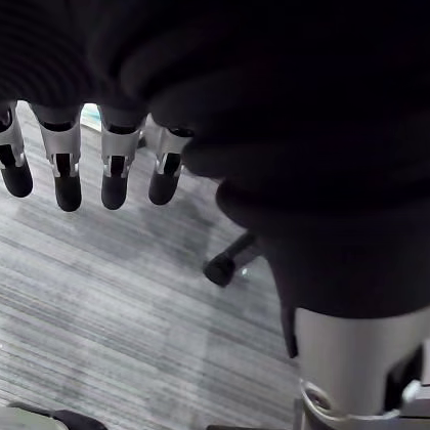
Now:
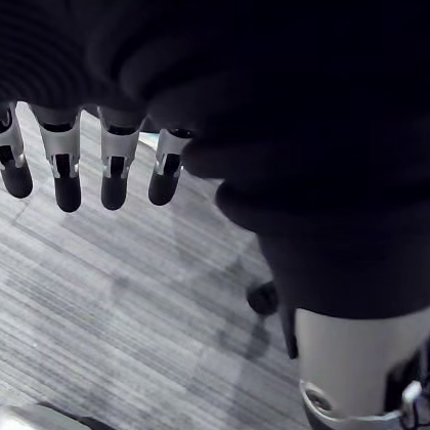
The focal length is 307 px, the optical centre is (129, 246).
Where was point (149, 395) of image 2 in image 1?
[122, 379]
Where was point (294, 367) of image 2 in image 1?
[257, 333]
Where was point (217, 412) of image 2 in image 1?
[188, 386]
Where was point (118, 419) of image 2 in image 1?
[93, 407]
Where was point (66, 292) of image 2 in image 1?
[27, 288]
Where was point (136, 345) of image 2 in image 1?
[105, 332]
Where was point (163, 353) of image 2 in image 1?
[132, 337]
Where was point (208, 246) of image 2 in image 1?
[168, 227]
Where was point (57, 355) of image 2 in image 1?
[25, 353]
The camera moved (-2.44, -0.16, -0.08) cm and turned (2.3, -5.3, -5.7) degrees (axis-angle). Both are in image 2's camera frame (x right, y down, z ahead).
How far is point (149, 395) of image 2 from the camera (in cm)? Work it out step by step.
Match in image 1: (122, 379)
Lens distortion: small
Corrected for the turn = (122, 379) rotated by (-2.3, 5.3, 5.7) degrees = (136, 394)
Parallax in x = 136 - 149 = -13 px
Pixels from centre = 136 - 129 = 7 px
Depth = (focal length * move right - pixels from centre * move ahead) / parallax = (307 * (-2.44) - 7 * (-0.08)) / (-13) = (-749.08 - (-0.56)) / (-13) = -748.52 / (-13) = 57.6 cm
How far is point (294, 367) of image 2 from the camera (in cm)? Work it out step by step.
Match in image 1: (257, 333)
Lens distortion: small
Corrected for the turn = (257, 333) rotated by (-2.3, 5.3, 5.7) degrees = (283, 365)
Parallax in x = 283 - 294 = -11 px
Pixels from centre = 283 - 129 = 154 px
Depth = (focal length * move right - pixels from centre * move ahead) / parallax = (307 * (-2.44) - 154 * (-0.08)) / (-11) = (-749.08 - (-12.32)) / (-11) = -736.76 / (-11) = 67.0 cm
